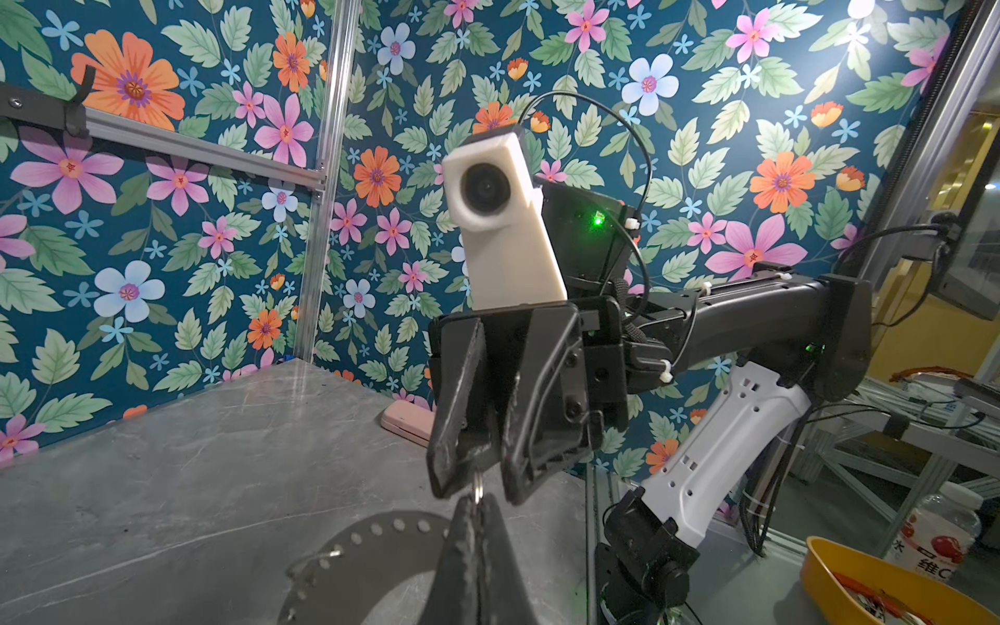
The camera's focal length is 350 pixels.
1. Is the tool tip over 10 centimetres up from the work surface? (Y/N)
Y
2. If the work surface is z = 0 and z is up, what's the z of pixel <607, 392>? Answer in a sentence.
Its height is 33.3 centimetres.
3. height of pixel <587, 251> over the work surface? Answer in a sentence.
It's 39.2 centimetres up.
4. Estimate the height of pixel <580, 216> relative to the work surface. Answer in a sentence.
Its height is 41.2 centimetres.
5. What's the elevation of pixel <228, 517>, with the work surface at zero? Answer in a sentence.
It's 0.0 centimetres up.
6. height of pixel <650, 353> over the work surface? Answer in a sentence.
Its height is 33.8 centimetres.
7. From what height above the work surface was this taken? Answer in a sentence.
The camera is at 39.3 centimetres.
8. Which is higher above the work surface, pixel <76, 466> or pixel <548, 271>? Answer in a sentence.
It's pixel <548, 271>.
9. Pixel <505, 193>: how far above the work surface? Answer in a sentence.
It's 40.7 centimetres up.
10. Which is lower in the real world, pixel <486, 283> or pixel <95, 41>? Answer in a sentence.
Pixel <486, 283> is lower.
